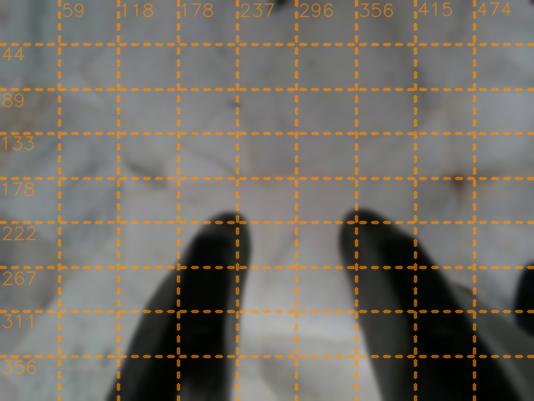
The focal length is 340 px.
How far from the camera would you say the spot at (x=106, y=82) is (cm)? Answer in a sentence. From where the picture was taken, the spot at (x=106, y=82) is about 81.9 cm away.
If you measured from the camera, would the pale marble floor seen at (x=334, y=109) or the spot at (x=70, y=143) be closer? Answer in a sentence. In this photo, of the pale marble floor seen at (x=334, y=109) and the spot at (x=70, y=143), the one closer to the camera is the pale marble floor seen at (x=334, y=109).
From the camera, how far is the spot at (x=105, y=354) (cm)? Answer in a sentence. Looking through the camera, the spot at (x=105, y=354) is about 73.8 cm away.
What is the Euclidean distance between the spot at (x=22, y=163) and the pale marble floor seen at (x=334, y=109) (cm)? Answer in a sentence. The distance of the spot at (x=22, y=163) from the pale marble floor seen at (x=334, y=109) is about 75.3 cm.
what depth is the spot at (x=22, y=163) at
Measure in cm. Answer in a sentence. The range from the camera to the spot at (x=22, y=163) is 82.8 cm.
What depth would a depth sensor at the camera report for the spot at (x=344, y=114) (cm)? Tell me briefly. The spot at (x=344, y=114) is at a depth of 69.2 cm.
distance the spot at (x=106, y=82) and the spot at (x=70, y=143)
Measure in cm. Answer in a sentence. The real-world distance between the spot at (x=106, y=82) and the spot at (x=70, y=143) is approximately 16.9 cm.
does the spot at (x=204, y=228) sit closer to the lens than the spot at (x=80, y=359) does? yes
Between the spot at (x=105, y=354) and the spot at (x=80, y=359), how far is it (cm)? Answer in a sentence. The vector from the spot at (x=80, y=359) to the spot at (x=105, y=354) has a length of 6.1 cm.
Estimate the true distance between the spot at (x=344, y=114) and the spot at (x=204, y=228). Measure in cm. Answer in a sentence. The estimated distance from the spot at (x=204, y=228) to the spot at (x=344, y=114) is 65.4 cm.
